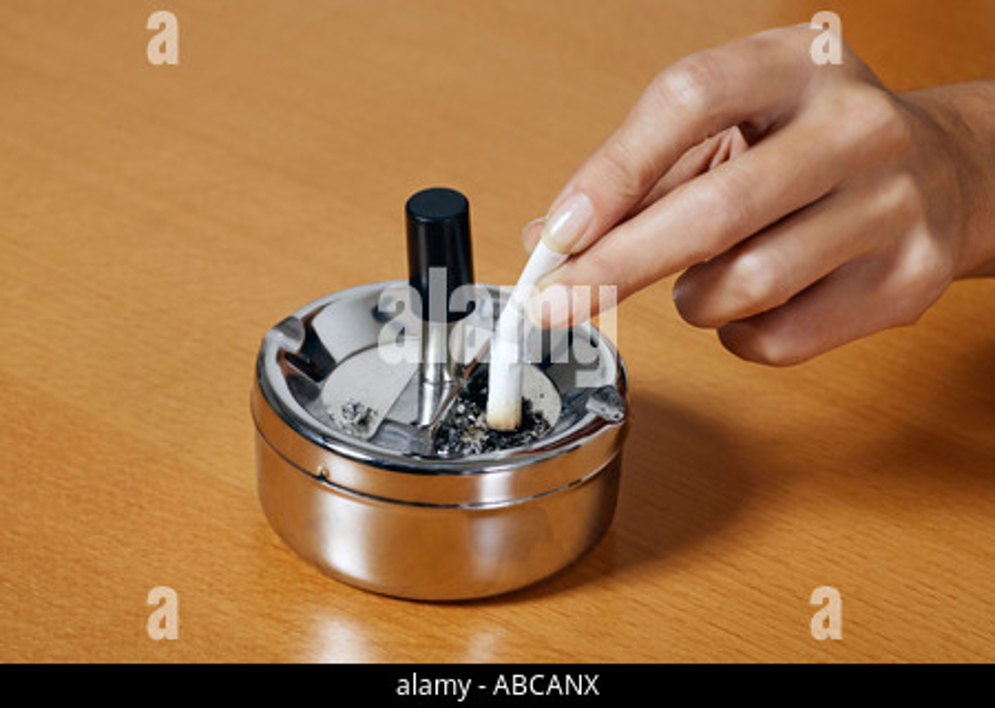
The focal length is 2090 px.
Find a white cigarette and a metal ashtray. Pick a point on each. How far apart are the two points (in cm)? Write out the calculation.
White cigarette: at (514, 344), depth ≈ 52.5 cm
Metal ashtray: at (425, 434), depth ≈ 52.5 cm
Offset across the image ≈ 3.2 cm
Depth offset = 52.5 - 52.5 = 0.0 cm
Distance = √(offset across the image² + depth offset²) = √(3.2² + 0.0²) = 3.2 cm
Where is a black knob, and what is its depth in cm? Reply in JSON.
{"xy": [438, 251], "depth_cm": 53.4}
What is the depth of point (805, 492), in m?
0.58
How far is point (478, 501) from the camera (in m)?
0.51
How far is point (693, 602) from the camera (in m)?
0.54
